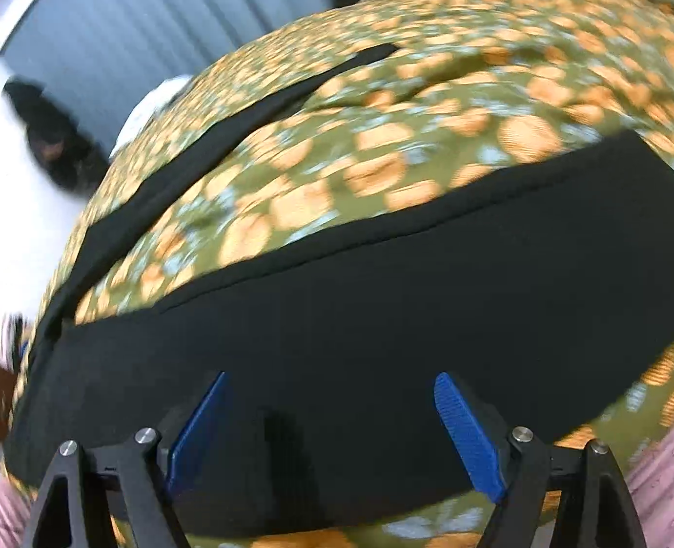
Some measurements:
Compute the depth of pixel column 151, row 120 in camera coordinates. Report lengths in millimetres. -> 1032mm, roughly.
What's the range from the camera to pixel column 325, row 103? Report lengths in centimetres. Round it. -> The camera is 33cm from pixel column 325, row 103.
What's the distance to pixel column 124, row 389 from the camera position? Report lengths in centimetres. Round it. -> It's about 17cm away.
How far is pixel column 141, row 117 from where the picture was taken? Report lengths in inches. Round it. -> Pixel column 141, row 117 sits about 41in away.
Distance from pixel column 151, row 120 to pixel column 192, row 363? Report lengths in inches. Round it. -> Roughly 54in.
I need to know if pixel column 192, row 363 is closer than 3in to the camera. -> No.
